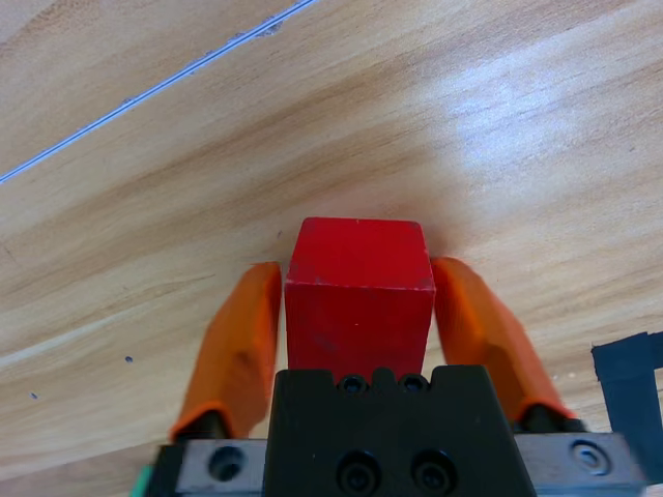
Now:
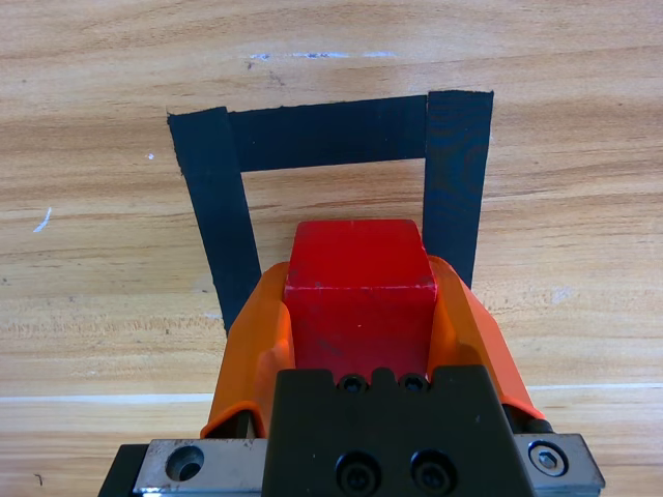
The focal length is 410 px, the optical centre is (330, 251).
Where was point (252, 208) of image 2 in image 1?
[661, 390]
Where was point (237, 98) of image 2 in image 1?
[658, 324]
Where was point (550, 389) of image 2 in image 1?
out of view
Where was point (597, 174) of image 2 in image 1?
out of view
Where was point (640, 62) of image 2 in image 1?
out of view
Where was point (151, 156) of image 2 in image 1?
[572, 375]
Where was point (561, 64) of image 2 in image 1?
out of view
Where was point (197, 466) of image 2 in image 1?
on the gripper
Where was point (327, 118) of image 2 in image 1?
out of view
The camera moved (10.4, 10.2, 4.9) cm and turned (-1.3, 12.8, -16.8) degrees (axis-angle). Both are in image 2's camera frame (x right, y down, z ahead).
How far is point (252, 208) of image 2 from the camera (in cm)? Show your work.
Match in image 1: (661, 390)
Lens distortion: small
Without the rotation = (661, 390) rotated by (1.3, -12.8, 16.8) degrees = (487, 429)
Parallax in x = 487 - 252 = 235 px
Pixels from centre = 487 - 330 = 157 px
Depth = (focal length · move right - pixels from centre · move ahead) / parallax = (410 · 10.4 - 157 · 4.9) / 235 = (4264 - 769.3) / 235 = 3494.7 / 235 = 14.9 cm
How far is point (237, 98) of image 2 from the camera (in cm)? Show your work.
Match in image 1: (658, 324)
Lens distortion: small
Without the rotation = (658, 324) rotated by (1.3, -12.8, 16.8) degrees = (501, 373)
Parallax in y = 373 - 98 = 275 px
Pixels from centre = 373 - 251 = 122 px
Depth = (focal length · move down - pixels from centre · move ahead) / parallax = (410 · 10.2 - 122 · 4.9) / 275 = (4182 - 597.8) / 275 = 3584.2 / 275 = 13.0 cm
